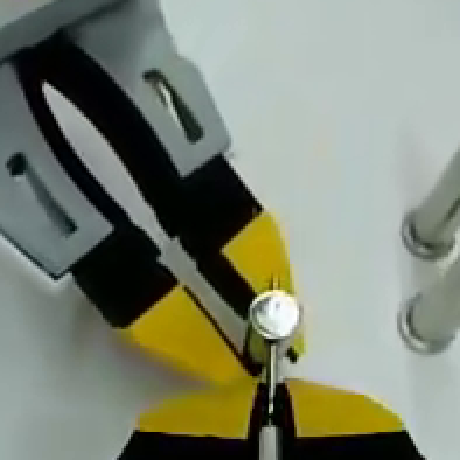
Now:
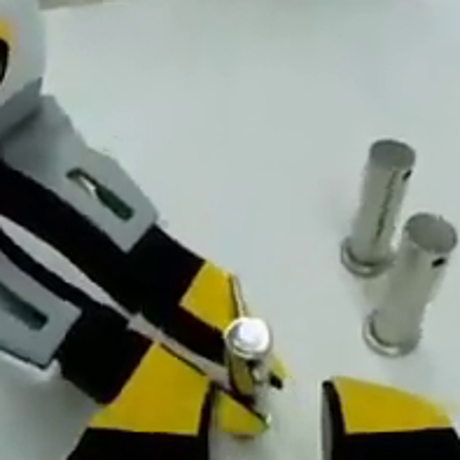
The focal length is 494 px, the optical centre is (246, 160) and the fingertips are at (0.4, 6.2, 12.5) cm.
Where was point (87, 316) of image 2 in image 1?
[118, 235]
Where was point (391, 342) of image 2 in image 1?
[422, 335]
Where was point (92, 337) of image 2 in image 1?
[116, 259]
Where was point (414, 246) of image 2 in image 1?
out of view
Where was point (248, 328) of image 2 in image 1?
[279, 305]
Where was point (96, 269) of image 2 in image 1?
[148, 187]
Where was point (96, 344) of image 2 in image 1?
[119, 268]
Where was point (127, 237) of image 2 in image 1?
[188, 160]
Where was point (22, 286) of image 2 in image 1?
[59, 186]
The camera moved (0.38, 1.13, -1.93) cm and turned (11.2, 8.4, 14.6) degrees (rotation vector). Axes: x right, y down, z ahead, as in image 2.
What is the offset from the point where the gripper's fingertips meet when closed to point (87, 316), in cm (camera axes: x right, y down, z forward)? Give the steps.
Match in image 1: (118, 235)
Lens distortion: too large to triangulate
Depth ≈ 13.5 cm
Right of the camera ≈ -4.7 cm
Down from the camera ≈ 4.6 cm
Offset = (right, down, depth) - fingertips = (-4.7, 4.6, 13.5) - (0.4, 6.2, 12.5) = (-5.1, -1.6, 1.0) cm
Between the fingers? no
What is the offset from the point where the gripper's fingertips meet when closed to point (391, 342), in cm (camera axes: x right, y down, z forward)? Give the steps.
Match in image 1: (422, 335)
Lens distortion: noticeable, but triangulation still works here
Without the rotation = (422, 335) rotated by (-11.2, -8.4, -14.6) degrees = (407, 396)
Parallax in y = 396 - 342 = 54 px
Pixels from centre = 396 - 160 = 236 px
Depth = (focal length × move down - pixels from centre × move ahead) / parallax = (494 × 1.13 - 236 × (-1.93)) / 54 = (558.22 - (-455.48)) / 54 = 1013.7 / 54 = 18.8 cm
Right of the camera ≈ 5.9 cm
Down from the camera ≈ 7.5 cm
Offset = (right, down, depth) - fingertips = (5.9, 7.5, 18.8) - (0.4, 6.2, 12.5) = (5.5, 1.3, 6.3) cm
Between the fingers? no
